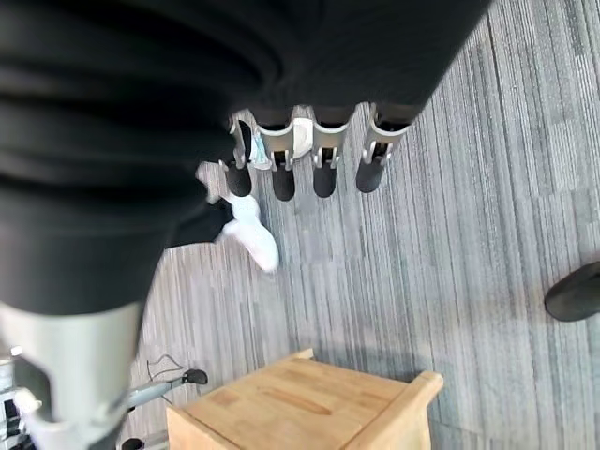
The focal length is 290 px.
the surface at column 292, row 95 distance from lens - 3 in
depth order the surface at column 228, row 316 vs the surface at column 303, row 91 - farther - the surface at column 228, row 316
nearest pick (the surface at column 462, row 347, the surface at column 75, row 339) - the surface at column 75, row 339
depth at the surface at column 504, row 16 - 20 in
point-to-point distance the surface at column 75, row 339–the surface at column 292, row 95 - 3 in
the surface at column 337, row 422 distance from lens - 19 in
3D distance between the surface at column 228, row 316 and the surface at column 504, row 16 - 43 in
